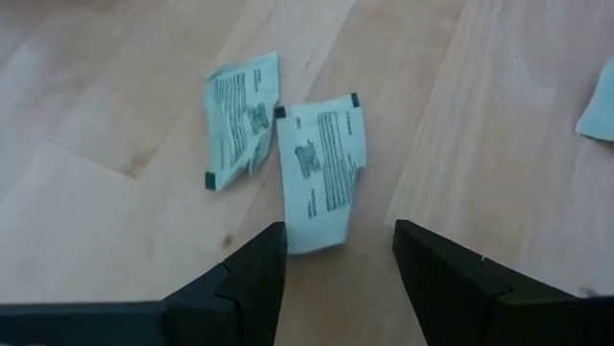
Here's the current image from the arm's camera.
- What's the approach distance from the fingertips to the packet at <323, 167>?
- 14 millimeters or so.
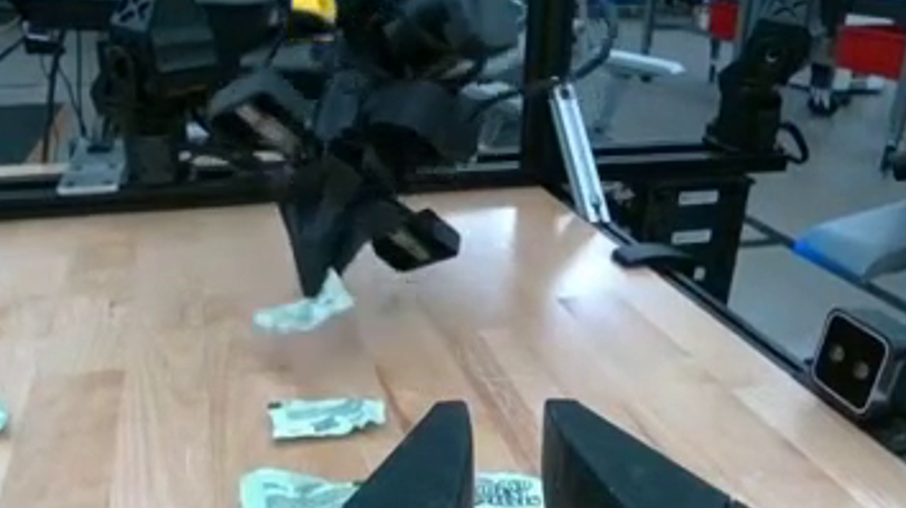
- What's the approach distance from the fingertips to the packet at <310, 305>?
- 391 millimeters or so.
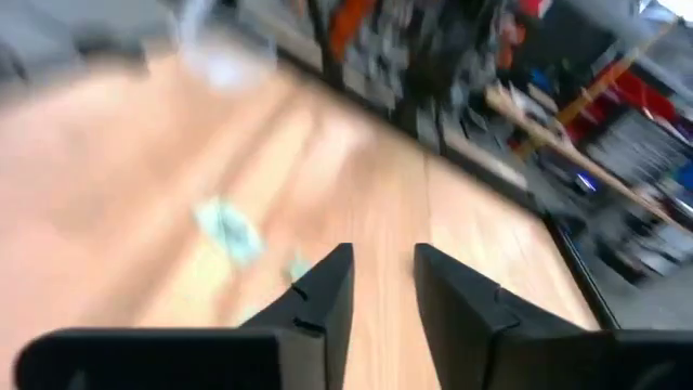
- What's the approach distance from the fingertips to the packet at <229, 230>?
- 161 millimeters or so.
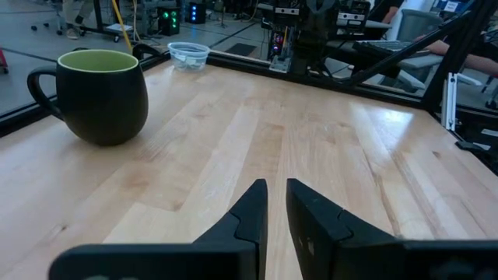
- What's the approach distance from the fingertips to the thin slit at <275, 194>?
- 170 millimeters or so.
